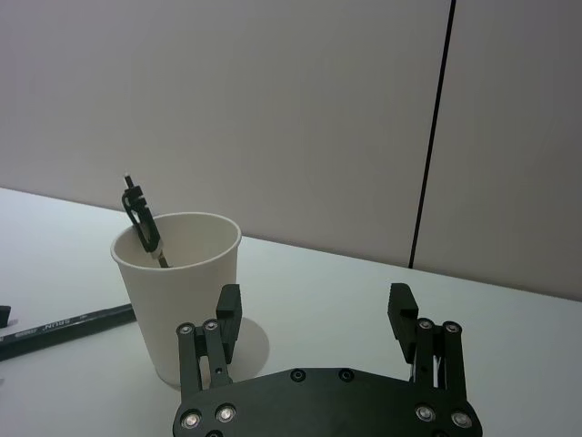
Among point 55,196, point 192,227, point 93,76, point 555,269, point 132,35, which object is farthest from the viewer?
point 55,196

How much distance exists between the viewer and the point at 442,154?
0.382 m

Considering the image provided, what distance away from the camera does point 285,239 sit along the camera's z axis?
1.644ft

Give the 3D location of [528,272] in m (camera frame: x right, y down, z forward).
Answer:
(0.265, 0.061, 0.397)

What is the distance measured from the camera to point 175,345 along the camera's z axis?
0.246 m

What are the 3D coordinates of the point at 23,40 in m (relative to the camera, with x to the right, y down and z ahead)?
(-0.401, -0.265, 0.527)

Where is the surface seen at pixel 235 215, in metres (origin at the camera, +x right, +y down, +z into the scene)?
(-0.081, -0.005, 0.515)

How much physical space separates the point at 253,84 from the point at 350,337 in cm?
30.6

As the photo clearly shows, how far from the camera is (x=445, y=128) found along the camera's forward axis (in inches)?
14.64

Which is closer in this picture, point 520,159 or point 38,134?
point 520,159

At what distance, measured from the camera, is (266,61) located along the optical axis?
411 millimetres

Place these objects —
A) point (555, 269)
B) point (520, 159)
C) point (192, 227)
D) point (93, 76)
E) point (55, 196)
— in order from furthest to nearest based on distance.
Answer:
point (55, 196) → point (93, 76) → point (555, 269) → point (520, 159) → point (192, 227)

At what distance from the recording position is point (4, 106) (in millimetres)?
600

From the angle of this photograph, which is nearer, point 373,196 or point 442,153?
point 442,153

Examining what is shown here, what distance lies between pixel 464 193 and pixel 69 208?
0.608m

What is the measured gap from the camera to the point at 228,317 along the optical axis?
0.160 metres

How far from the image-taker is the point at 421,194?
0.409 meters

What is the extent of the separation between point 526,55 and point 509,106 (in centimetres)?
4.6

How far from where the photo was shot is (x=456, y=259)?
16.61 inches

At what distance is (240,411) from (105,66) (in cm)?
53.2

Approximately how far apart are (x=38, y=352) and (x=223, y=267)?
0.659 ft

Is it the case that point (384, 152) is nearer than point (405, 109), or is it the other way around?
point (405, 109)

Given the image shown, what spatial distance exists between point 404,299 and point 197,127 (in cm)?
39.8
